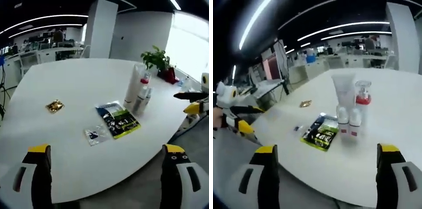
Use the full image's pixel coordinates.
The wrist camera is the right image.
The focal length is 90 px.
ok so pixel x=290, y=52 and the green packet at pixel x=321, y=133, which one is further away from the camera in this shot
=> That would be pixel x=290, y=52.
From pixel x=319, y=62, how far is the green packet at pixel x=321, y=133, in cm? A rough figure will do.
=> That's roughly 271 cm.
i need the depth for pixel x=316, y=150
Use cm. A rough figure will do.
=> Approximately 27 cm.
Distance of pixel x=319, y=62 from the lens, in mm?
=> Depth: 2637 mm.
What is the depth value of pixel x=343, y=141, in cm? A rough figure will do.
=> The depth is 27 cm.
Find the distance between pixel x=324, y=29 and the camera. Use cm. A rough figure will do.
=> I'd say 347 cm.
